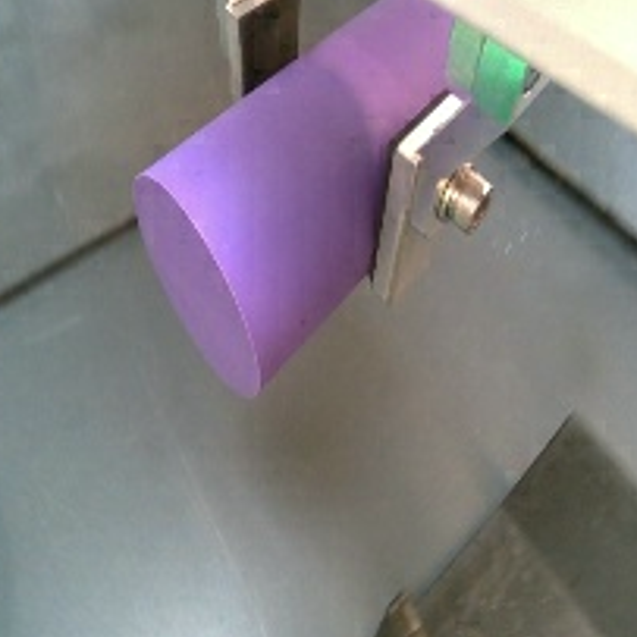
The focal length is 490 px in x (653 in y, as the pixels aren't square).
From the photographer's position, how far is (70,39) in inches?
9.86

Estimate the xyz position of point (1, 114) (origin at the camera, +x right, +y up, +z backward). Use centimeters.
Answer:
(-16.3, 7.9, -24.0)

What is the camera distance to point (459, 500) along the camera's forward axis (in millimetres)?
216

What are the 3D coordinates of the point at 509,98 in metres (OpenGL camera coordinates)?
(0.042, 0.037, -0.109)

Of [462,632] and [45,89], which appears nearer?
[462,632]

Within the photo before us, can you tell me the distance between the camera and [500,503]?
21.6 centimetres

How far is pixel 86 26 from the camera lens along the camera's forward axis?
0.830 feet

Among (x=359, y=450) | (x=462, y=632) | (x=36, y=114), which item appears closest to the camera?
(x=462, y=632)

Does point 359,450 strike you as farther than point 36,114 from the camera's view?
No

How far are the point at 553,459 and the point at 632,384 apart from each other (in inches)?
3.14

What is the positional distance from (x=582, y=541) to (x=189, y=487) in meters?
0.158

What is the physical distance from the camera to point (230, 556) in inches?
7.95

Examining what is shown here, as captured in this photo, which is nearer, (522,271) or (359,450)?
(359,450)

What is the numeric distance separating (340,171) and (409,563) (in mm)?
131

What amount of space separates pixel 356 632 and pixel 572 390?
0.136 m

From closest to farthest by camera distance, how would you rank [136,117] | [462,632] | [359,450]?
[462,632], [359,450], [136,117]

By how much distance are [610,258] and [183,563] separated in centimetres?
25.4

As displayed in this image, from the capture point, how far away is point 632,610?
0.596 ft

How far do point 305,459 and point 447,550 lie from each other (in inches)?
2.57

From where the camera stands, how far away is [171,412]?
23.0 centimetres

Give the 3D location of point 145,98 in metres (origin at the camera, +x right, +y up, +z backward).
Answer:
(-0.098, 0.094, -0.271)

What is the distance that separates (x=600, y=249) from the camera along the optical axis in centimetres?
28.5

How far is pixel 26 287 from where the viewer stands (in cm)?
25.7
